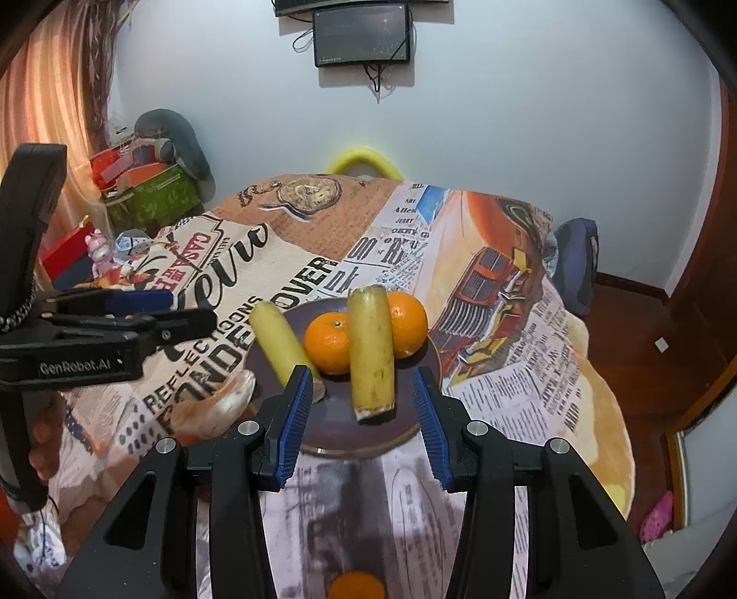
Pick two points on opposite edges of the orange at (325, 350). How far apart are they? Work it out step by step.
Physical size ≈ 5.9 cm
Opposite edges: (325, 313), (326, 374)
Apparent size = √((326 − 325)² + (374 − 313)²) = 61 px
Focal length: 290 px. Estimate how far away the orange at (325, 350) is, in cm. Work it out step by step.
Distance = focal length × physical size ÷ apparent size = 290 × 5.9 ÷ 61 = 28.0 cm
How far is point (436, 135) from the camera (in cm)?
104.9
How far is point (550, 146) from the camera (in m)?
0.912
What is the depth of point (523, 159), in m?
1.000
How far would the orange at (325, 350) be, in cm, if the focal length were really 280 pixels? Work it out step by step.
Distance = focal length × physical size ÷ apparent size = 280 × 5.9 ÷ 61 = 27.1 cm
